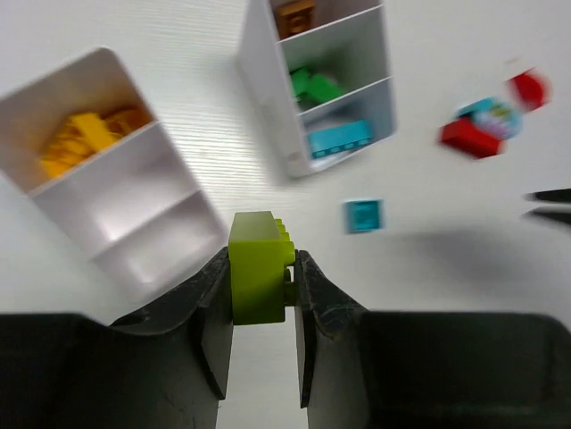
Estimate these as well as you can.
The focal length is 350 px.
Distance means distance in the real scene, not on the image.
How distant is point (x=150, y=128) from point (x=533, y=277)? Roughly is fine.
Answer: 49 centimetres
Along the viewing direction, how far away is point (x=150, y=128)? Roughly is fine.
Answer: 23 centimetres
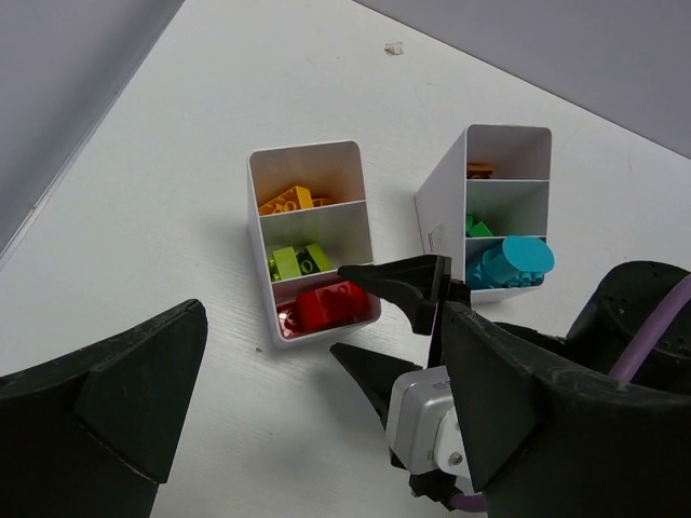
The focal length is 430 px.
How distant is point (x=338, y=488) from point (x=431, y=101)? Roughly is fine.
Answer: 47 centimetres
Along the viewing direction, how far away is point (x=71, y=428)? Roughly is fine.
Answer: 8 centimetres
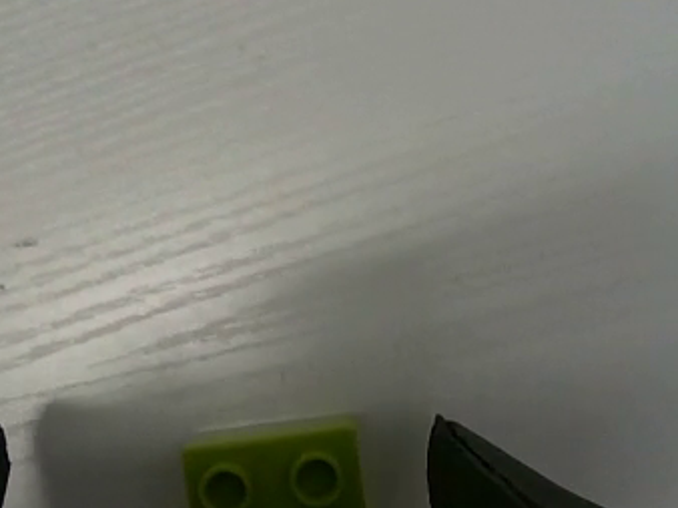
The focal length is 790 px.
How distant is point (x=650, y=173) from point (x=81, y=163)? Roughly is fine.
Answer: 11 centimetres
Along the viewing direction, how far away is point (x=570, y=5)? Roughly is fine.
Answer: 16 centimetres
